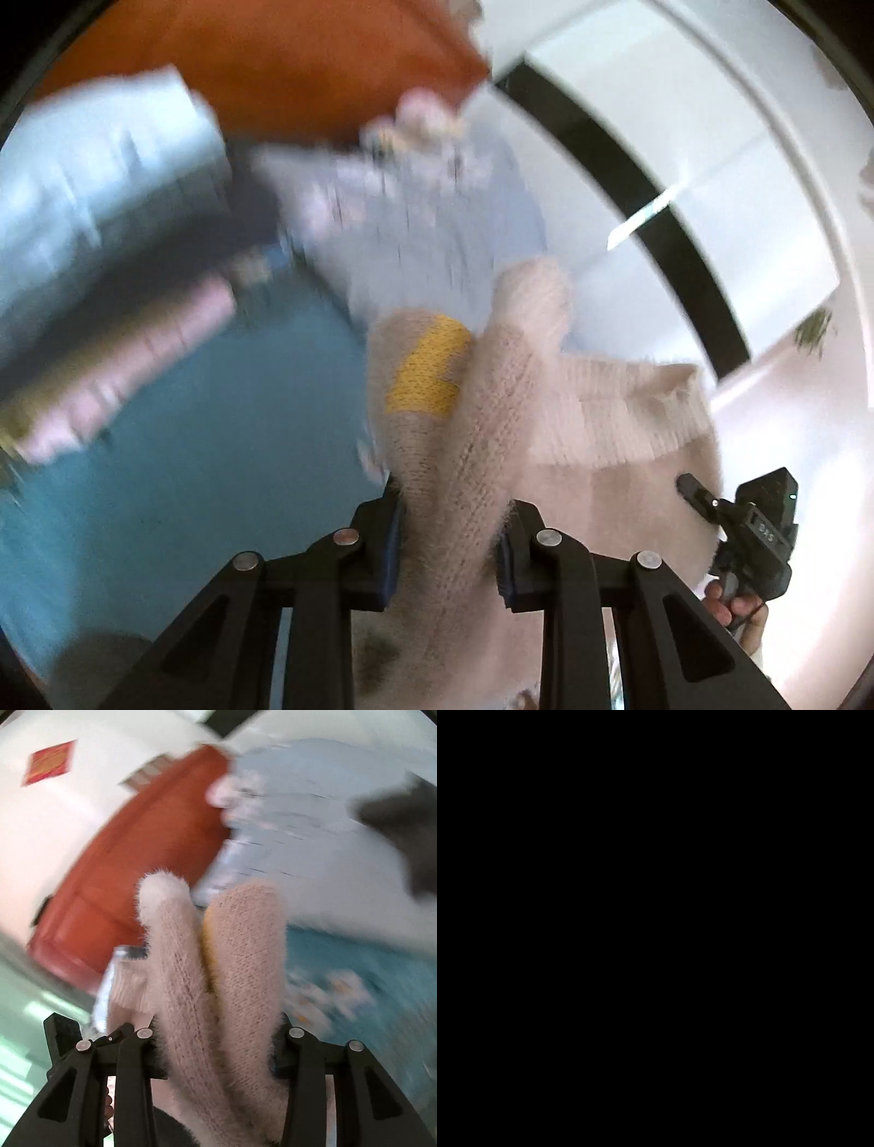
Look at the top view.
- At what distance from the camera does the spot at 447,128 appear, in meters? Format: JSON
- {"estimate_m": 0.742}
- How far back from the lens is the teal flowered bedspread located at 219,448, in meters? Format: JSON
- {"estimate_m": 0.301}
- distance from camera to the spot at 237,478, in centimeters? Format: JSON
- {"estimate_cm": 30.0}
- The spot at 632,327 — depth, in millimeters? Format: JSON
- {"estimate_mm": 1492}
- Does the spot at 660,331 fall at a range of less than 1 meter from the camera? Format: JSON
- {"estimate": false}
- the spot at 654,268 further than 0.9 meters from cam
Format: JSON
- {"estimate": true}
